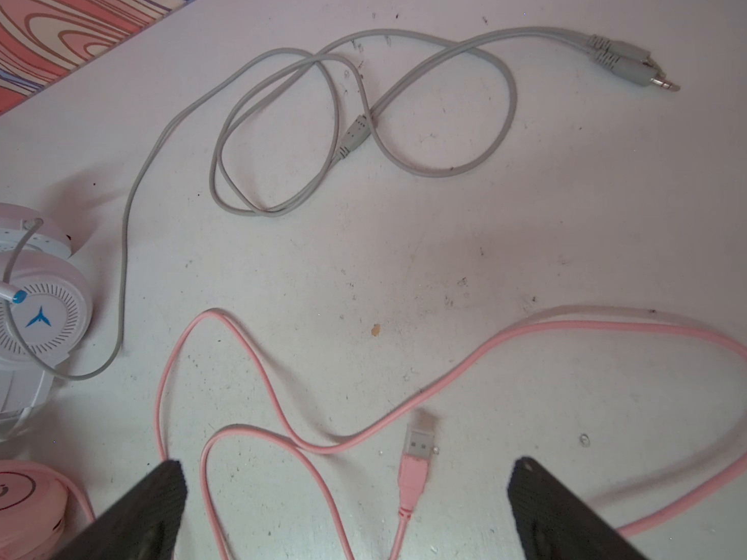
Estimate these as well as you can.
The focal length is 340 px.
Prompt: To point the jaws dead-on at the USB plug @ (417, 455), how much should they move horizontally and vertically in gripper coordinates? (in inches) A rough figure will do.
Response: right by 2 in, down by 3 in

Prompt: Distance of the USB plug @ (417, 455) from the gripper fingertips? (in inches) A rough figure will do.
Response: 5 in

